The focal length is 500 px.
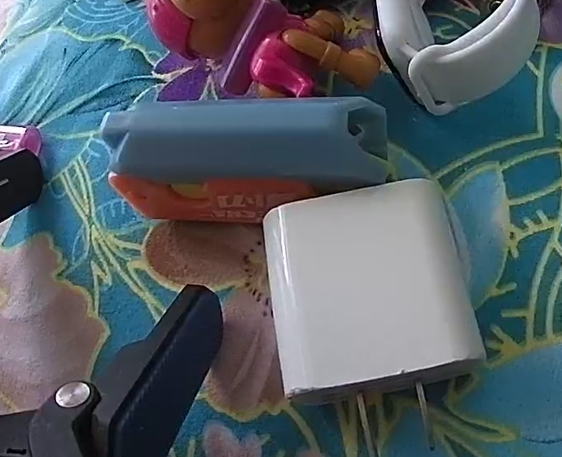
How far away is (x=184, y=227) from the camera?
0.467ft

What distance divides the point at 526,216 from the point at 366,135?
49 mm

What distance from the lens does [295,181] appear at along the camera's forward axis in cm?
10.9

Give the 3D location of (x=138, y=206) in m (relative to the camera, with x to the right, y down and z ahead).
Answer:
(-0.039, -0.005, 0.132)

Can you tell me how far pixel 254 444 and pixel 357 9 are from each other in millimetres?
145

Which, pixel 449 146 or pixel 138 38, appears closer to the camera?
pixel 449 146

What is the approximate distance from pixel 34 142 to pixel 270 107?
0.363 ft

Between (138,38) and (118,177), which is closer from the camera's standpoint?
(118,177)

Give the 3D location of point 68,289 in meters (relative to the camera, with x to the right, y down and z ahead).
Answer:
(-0.066, 0.020, 0.142)

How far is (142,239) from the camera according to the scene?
0.14 meters

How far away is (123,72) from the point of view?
0.577 ft

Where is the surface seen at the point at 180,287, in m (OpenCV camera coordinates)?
(-0.028, 0.016, 0.134)

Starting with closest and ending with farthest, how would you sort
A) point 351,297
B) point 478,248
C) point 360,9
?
point 351,297 → point 478,248 → point 360,9

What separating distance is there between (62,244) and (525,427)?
0.14 metres

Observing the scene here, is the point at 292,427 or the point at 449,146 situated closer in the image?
the point at 292,427

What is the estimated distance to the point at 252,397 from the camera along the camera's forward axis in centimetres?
11.8

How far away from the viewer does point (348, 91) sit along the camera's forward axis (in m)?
0.14

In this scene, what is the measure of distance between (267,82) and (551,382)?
99mm

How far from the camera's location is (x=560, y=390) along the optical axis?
99 millimetres

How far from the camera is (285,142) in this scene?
10.4cm

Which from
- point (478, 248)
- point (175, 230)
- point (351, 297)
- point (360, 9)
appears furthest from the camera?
point (360, 9)

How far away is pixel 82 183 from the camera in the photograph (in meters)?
0.16
